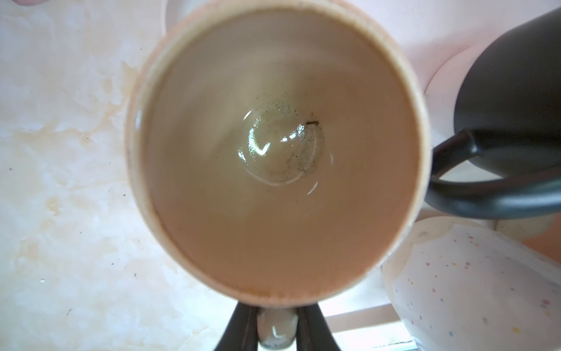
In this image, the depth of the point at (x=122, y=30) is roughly 12.5cm.
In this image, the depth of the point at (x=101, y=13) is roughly 12.3cm.
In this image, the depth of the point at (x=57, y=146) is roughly 14.3cm.
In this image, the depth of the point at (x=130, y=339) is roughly 19.1cm.
